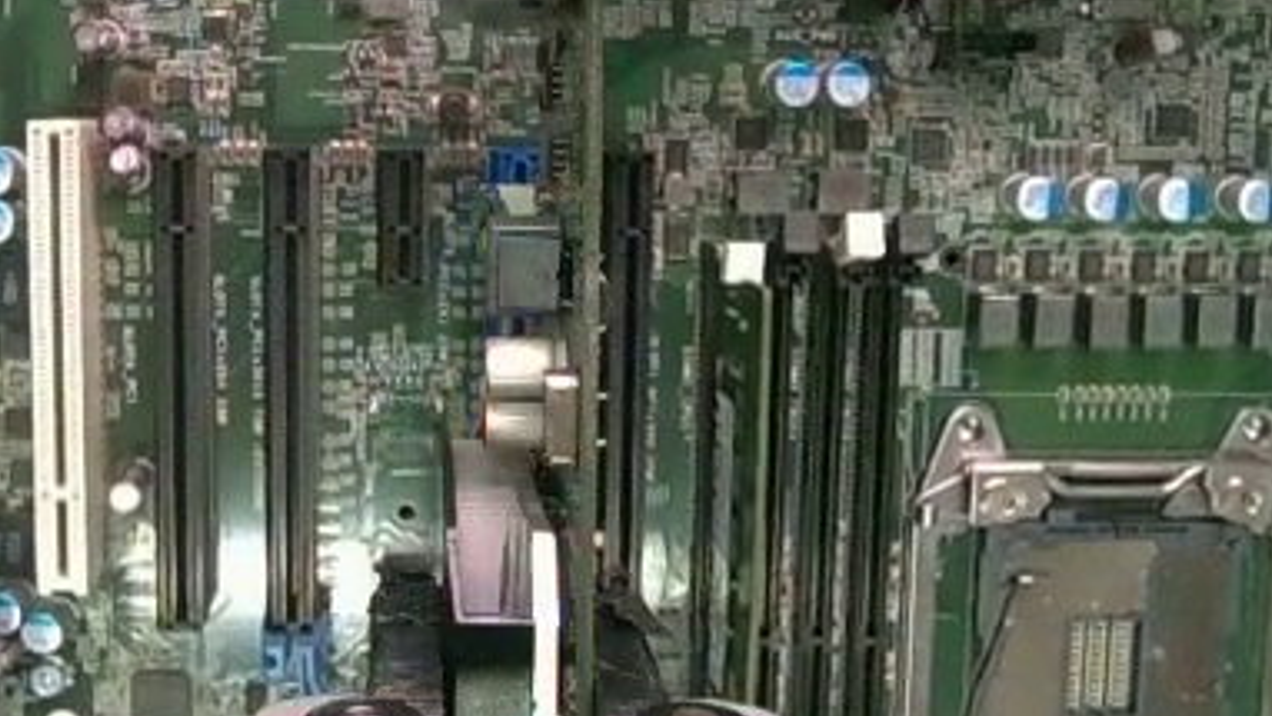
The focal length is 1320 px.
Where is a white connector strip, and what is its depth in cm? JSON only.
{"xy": [58, 148], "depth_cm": 22.9}
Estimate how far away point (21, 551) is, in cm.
24.4
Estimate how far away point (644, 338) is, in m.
0.242
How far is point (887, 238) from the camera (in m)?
0.230
